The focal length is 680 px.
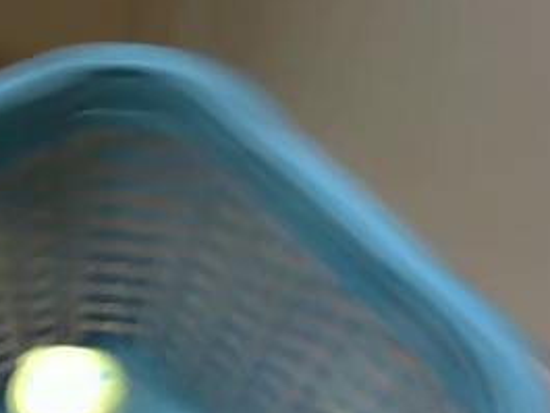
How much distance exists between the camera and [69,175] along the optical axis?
336 mm

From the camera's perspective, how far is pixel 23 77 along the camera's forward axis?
11.79 inches

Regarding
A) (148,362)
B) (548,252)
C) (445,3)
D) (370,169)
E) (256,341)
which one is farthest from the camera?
(370,169)

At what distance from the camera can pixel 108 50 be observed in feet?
1.069

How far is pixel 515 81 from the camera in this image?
567 mm

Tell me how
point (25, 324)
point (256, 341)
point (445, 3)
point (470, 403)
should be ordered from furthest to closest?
point (445, 3)
point (256, 341)
point (25, 324)
point (470, 403)

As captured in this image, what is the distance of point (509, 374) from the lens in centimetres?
29.6

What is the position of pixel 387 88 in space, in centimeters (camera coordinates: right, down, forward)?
(10.6, -11.3, 65.7)

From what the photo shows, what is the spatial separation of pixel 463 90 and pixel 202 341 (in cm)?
31.6

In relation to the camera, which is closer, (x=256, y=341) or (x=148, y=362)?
(x=256, y=341)

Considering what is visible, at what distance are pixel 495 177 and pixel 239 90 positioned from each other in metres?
0.346

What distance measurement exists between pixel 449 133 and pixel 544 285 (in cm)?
16.7

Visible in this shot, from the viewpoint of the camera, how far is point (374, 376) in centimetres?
36.4

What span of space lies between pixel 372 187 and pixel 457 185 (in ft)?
0.340

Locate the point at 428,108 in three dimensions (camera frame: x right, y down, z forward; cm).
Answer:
(14.1, -9.0, 63.6)

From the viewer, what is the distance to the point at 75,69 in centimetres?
30.9

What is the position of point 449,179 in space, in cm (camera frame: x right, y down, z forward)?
(16.6, -2.5, 65.9)

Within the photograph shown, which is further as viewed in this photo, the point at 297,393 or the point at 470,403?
the point at 297,393

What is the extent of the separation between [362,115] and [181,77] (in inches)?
14.89

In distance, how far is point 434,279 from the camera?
0.320 metres

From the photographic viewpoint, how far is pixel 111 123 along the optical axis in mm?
330

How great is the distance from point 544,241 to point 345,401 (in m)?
0.315

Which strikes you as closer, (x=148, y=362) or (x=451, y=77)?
(x=148, y=362)
